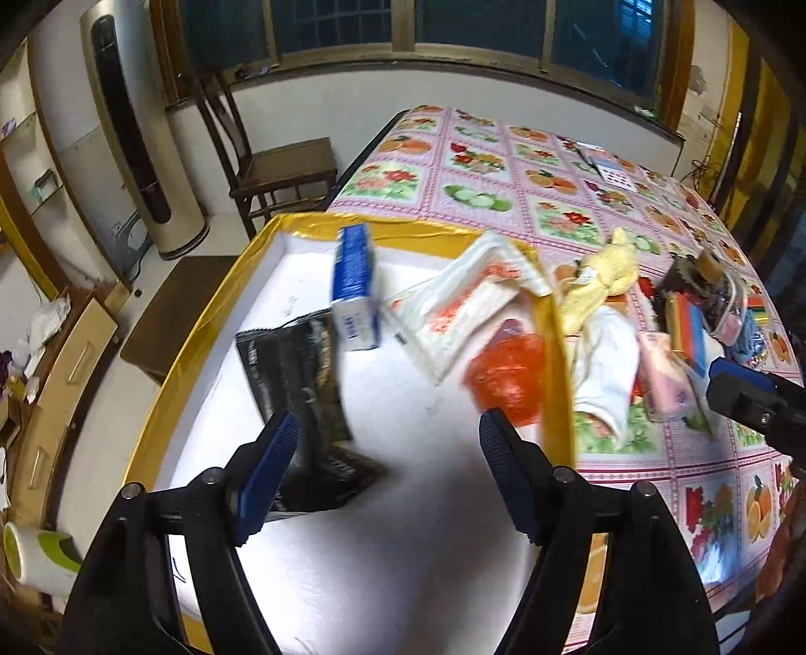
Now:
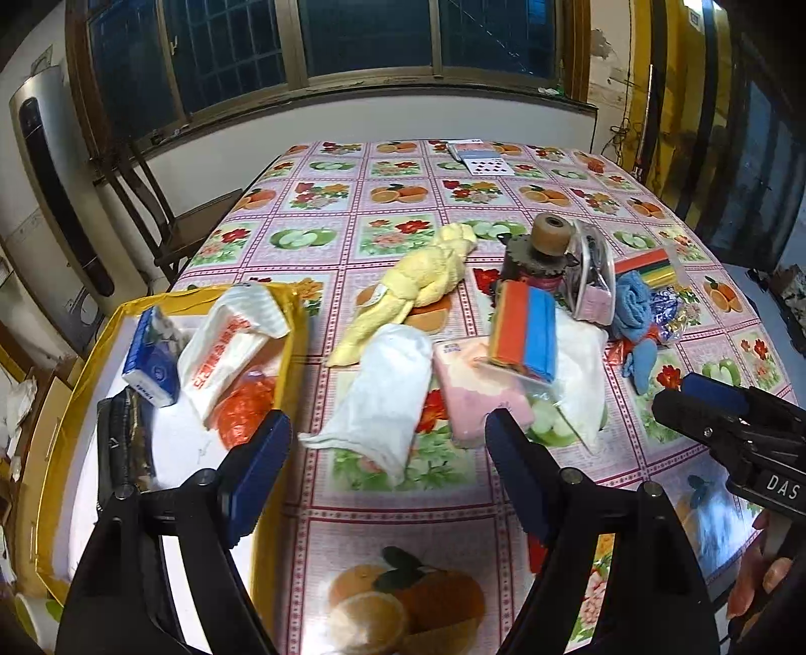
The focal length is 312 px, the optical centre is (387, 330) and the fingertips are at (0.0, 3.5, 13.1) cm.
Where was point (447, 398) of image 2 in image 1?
[651, 378]
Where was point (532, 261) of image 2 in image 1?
[693, 282]
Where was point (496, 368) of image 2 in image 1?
[679, 361]
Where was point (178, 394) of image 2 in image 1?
[378, 337]
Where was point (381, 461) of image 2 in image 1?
[615, 426]
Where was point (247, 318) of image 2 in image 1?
[517, 268]
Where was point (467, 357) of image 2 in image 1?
[660, 348]
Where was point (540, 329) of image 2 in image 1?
[699, 337]
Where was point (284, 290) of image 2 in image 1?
[529, 249]
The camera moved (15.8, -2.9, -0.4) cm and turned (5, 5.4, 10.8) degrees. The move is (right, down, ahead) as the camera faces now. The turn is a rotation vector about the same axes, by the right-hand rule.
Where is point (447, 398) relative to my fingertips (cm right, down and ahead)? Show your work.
Match in image 1: (651, 378)
Lens distortion: too large to triangulate
Depth by eye ≈ 19.8 cm
Right of the camera ≈ 3.9 cm
Down from the camera ≈ 4.5 cm
Offset = (right, down, depth) - fingertips = (3.9, 4.5, 19.8) - (0.0, 3.5, 13.1) = (3.9, 1.0, 6.7) cm
Between the fingers? no
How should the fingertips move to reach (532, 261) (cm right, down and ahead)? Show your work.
Match in image 1: (693, 282)
Lens distortion: too large to triangulate
Depth by eye ≈ 23.4 cm
Right of the camera ≈ 12.0 cm
Down from the camera ≈ -5.7 cm
Offset = (right, down, depth) - fingertips = (12.0, -5.7, 23.4) - (0.0, 3.5, 13.1) = (12.0, -9.2, 10.3) cm
Between the fingers? no
